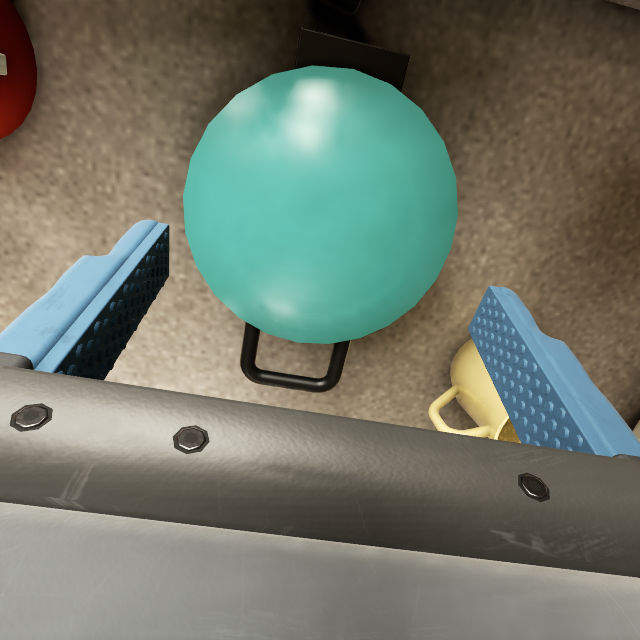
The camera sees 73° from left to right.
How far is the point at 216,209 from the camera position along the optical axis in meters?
0.308

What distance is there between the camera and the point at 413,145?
29.8cm

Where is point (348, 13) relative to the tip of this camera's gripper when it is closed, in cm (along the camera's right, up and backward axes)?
(1.8, 21.3, -16.5)

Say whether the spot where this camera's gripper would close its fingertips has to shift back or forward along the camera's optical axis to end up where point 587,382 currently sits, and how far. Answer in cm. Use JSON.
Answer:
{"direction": "back", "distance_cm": 3.9}

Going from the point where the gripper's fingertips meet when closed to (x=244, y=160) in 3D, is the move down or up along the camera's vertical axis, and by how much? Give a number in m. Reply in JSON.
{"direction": "up", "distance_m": 0.094}

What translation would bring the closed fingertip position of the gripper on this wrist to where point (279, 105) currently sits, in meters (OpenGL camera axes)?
(-0.030, 0.129, -0.133)

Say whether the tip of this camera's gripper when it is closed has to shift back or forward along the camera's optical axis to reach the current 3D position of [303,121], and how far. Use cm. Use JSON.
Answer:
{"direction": "forward", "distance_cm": 13.1}

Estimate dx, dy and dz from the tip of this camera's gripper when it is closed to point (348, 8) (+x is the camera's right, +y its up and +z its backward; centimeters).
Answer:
(1.7, 21.1, -15.8)

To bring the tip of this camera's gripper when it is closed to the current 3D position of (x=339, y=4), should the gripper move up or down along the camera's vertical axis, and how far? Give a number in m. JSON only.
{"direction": "up", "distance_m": 0.213}

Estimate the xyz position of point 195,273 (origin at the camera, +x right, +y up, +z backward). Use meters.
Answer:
(-0.125, 0.047, -0.432)

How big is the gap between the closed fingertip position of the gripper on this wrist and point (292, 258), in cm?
17.1

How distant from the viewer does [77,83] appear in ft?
1.179

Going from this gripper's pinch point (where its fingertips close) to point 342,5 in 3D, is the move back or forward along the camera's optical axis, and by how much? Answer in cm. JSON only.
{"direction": "forward", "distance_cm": 15.7}

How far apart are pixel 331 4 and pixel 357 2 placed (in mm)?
20

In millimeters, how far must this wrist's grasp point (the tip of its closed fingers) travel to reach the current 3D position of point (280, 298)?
185

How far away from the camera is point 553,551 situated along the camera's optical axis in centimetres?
5.6

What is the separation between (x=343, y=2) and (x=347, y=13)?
0.038ft

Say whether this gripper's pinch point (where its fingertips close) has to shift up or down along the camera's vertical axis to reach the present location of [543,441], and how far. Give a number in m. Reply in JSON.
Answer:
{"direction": "down", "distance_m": 0.045}

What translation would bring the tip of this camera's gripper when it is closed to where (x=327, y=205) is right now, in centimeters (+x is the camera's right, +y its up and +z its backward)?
(0.2, 6.7, -15.0)
